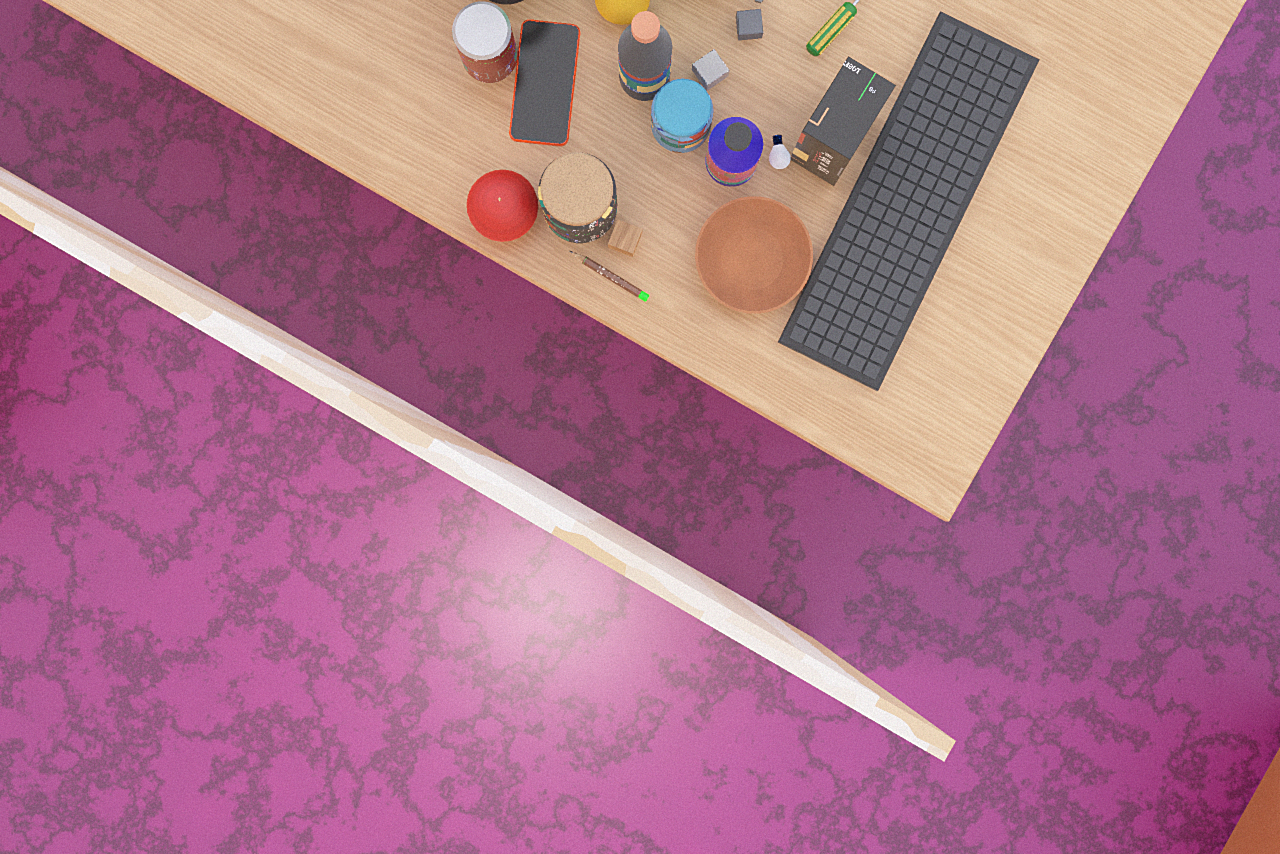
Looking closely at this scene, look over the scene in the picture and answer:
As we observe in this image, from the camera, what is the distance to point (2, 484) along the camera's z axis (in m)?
2.90

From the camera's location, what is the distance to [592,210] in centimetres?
207.2

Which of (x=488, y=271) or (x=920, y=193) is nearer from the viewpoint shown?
(x=920, y=193)

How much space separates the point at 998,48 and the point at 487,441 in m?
1.07

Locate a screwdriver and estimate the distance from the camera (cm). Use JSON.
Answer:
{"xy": [832, 28], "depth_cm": 219.4}

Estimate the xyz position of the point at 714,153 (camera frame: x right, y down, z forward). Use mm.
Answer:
(83, -306, 2097)

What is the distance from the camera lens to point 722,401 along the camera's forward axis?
9.540ft

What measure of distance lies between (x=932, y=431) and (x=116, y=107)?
1459 millimetres

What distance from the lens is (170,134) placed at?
115.12 inches

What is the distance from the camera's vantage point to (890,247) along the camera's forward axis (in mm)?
2186

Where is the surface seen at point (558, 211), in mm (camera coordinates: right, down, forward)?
(-90, -238, 2072)

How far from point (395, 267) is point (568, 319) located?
0.921ft

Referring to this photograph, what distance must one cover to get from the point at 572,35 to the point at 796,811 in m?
1.29

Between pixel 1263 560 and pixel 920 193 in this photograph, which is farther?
pixel 1263 560

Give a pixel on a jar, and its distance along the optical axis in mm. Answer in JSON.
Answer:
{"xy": [681, 115], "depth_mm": 2113}

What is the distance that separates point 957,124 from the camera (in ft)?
7.19

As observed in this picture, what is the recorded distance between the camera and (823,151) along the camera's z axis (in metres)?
2.07

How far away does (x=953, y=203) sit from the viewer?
219.2 cm
